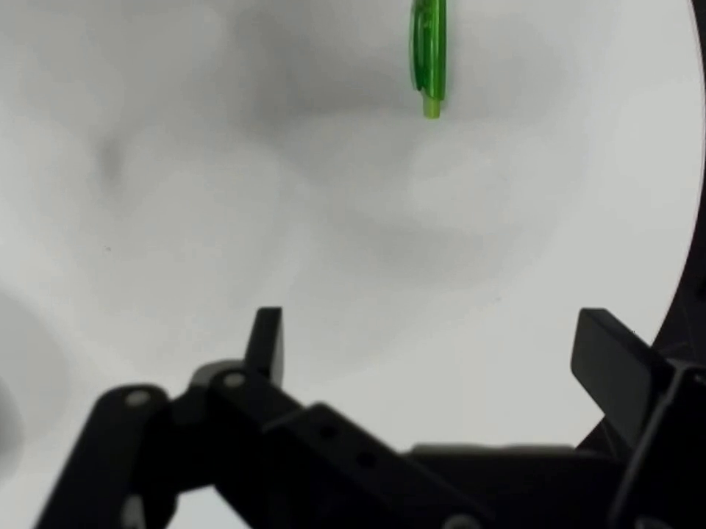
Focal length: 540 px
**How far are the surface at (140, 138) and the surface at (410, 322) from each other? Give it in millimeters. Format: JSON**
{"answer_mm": 187}

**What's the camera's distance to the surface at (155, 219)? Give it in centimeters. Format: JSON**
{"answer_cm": 28.9}

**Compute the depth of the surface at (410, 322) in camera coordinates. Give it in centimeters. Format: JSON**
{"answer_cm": 33.5}

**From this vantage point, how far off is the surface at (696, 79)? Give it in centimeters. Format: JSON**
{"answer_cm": 28.5}

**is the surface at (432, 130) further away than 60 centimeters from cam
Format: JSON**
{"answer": false}

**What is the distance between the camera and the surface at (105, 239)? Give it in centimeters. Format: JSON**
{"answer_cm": 29.2}

